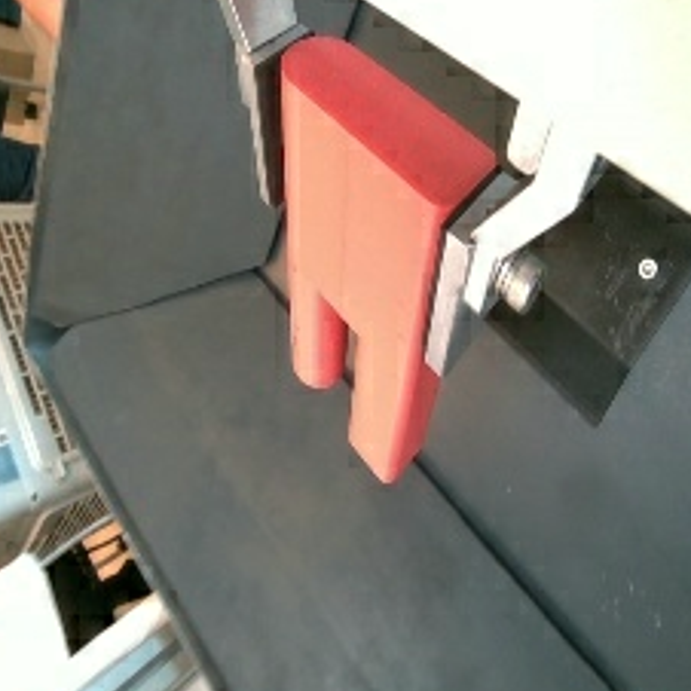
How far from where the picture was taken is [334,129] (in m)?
0.12

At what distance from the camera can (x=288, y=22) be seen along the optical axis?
13.3 cm

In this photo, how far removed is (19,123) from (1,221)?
3.599 ft

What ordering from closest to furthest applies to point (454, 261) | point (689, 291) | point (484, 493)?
1. point (454, 261)
2. point (689, 291)
3. point (484, 493)

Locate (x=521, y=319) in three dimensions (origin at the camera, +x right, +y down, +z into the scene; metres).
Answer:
(0.120, -0.013, 0.328)

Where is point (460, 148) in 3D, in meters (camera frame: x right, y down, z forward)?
(0.027, -0.035, 0.114)

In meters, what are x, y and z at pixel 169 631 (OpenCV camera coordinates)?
(-0.157, 0.192, 0.421)

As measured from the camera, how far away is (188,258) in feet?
1.53

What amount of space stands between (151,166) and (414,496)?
0.32m

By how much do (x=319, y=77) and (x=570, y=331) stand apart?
259 mm

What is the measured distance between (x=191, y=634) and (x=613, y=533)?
1.071ft

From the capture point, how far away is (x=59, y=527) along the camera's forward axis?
0.88 meters

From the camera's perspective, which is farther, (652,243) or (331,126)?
(652,243)

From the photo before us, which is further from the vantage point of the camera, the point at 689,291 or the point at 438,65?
the point at 438,65

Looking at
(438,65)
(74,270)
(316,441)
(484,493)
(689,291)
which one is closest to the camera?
(689,291)

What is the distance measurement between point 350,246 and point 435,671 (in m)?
0.31

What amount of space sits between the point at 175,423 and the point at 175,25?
0.26 metres

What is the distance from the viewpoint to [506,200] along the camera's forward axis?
4.02 inches

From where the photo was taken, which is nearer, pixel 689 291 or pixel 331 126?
pixel 331 126

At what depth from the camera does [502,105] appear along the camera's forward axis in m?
0.34

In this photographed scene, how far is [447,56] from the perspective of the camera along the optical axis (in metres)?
0.36

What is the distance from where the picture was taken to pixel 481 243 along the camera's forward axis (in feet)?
0.34

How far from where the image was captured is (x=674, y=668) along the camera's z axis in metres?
0.33
